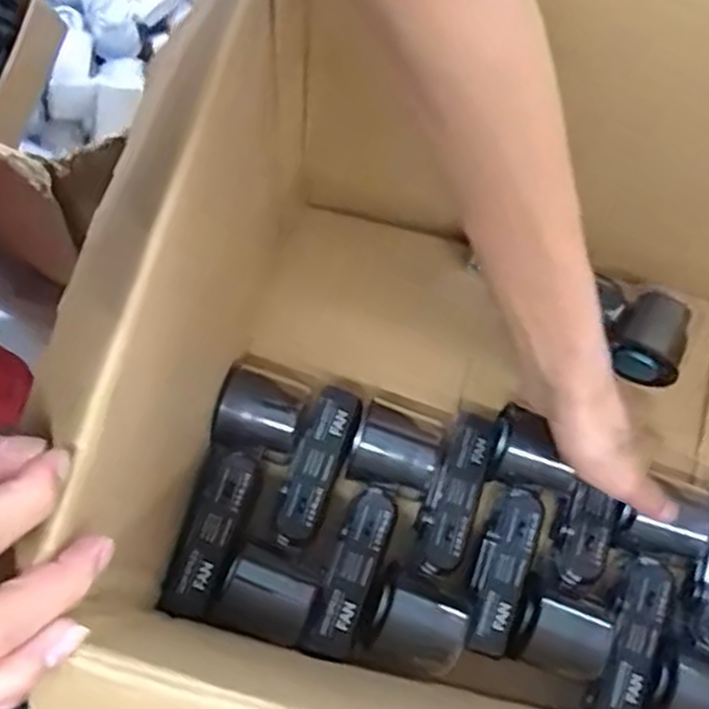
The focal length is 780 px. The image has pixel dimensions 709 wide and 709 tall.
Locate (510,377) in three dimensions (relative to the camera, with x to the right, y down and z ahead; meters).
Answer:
(0.113, 0.017, 0.576)

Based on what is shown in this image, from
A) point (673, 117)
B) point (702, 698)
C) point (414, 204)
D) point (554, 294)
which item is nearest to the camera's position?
point (554, 294)

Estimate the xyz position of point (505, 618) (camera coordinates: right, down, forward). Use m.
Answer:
(0.095, 0.166, 0.490)

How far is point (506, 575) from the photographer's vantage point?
496 millimetres

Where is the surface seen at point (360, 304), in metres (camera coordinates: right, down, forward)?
(0.004, -0.037, 0.590)

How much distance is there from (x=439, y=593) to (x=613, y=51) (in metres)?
0.323

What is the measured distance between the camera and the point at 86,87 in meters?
0.909

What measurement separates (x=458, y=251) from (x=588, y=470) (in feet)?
0.716

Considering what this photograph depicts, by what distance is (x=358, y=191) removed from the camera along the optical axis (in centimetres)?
57.9

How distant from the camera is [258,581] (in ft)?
1.568

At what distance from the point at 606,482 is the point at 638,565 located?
3.98 inches

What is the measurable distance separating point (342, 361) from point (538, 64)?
0.299 meters

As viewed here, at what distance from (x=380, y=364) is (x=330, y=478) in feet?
0.360

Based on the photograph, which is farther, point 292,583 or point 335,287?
point 335,287

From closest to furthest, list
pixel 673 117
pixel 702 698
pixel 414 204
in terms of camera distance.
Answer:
1. pixel 673 117
2. pixel 702 698
3. pixel 414 204

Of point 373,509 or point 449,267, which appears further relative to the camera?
point 449,267

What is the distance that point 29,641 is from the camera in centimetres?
24.0

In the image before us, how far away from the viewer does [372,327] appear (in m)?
0.585

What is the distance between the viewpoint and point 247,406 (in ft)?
1.674

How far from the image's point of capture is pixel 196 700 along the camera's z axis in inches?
9.90

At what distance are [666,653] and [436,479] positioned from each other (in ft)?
0.582

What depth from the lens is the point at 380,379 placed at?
0.572 m
